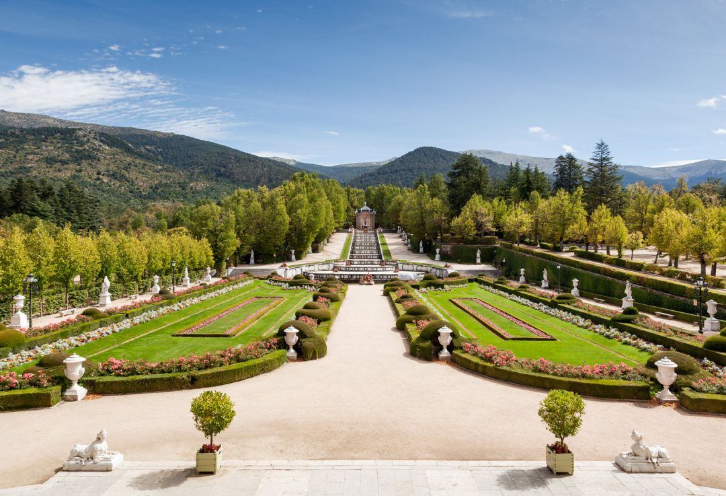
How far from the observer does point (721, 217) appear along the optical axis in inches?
1379

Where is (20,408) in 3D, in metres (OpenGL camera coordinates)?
(-10.30, -4.83, -12.83)

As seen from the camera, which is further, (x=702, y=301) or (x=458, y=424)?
(x=702, y=301)

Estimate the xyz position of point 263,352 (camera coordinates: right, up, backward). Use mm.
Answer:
(-4010, -4214, -17250)

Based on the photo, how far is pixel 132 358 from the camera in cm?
1752

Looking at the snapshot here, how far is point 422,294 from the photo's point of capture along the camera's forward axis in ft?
120

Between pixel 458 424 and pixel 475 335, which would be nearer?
pixel 458 424

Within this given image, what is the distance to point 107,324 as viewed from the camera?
74.0 ft

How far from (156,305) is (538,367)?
76.1 feet

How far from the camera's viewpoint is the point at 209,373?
49.1 feet

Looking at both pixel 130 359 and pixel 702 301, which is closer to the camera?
pixel 130 359

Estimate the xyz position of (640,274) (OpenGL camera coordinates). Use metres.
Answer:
(21.12, -1.99, -32.41)

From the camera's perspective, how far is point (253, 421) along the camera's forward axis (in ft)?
38.7

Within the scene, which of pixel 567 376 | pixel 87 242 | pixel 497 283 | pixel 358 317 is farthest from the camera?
pixel 497 283

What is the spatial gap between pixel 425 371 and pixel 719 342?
1122 cm

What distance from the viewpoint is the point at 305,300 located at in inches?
1331

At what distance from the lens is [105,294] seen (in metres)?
30.7

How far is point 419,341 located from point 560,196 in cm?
4421

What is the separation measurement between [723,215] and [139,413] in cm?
4366

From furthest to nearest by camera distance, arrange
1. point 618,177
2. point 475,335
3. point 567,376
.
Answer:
point 618,177
point 475,335
point 567,376

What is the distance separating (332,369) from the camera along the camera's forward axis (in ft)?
54.9

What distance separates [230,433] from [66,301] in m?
26.3

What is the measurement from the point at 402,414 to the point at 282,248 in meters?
53.0
